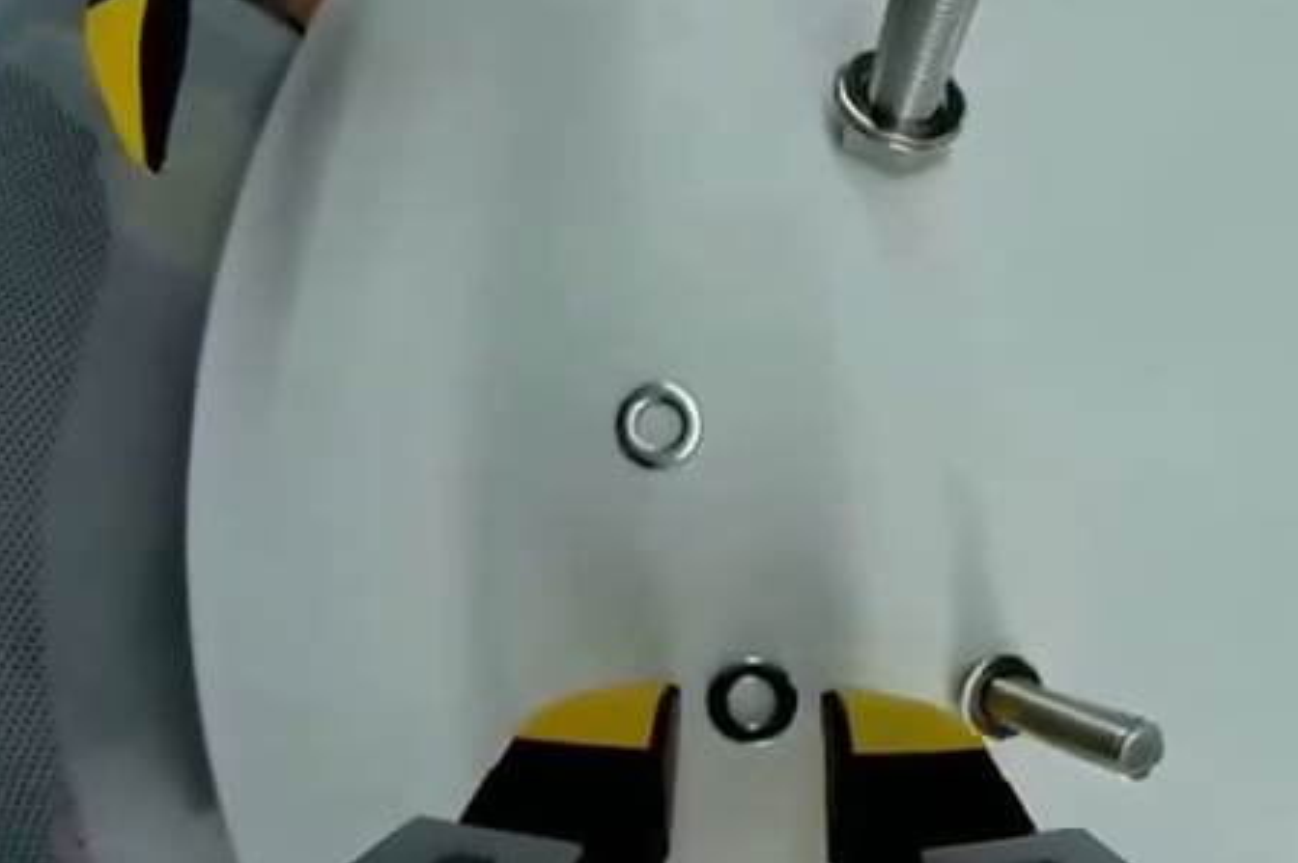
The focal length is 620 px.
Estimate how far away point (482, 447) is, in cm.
13.8
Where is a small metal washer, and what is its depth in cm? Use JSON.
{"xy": [662, 395], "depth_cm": 14.0}
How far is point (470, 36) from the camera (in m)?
0.176
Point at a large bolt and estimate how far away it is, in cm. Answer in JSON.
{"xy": [899, 105], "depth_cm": 13.6}
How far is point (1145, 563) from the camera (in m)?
0.127
